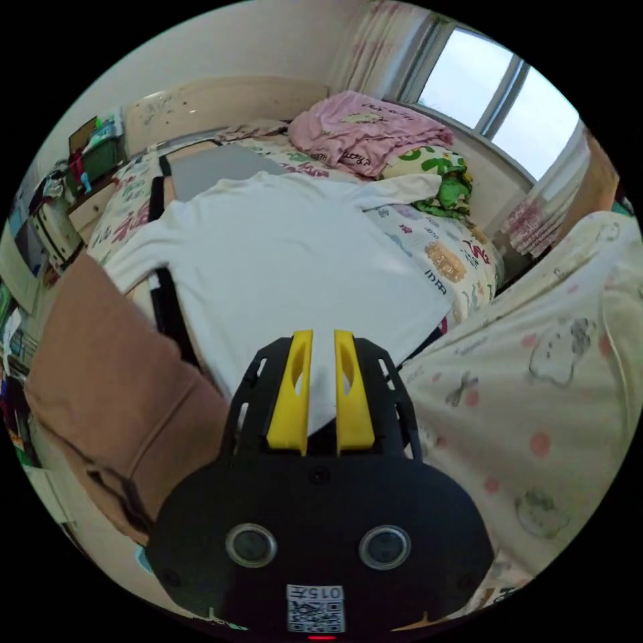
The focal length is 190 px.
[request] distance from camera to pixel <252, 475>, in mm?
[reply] 44 millimeters
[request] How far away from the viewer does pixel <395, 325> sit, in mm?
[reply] 360 millimeters
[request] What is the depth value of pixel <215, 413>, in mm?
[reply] 169 millimeters
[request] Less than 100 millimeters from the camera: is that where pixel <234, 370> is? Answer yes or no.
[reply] No
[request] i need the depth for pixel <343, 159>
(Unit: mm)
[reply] 687 millimeters
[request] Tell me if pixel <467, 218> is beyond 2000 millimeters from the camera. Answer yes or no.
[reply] No
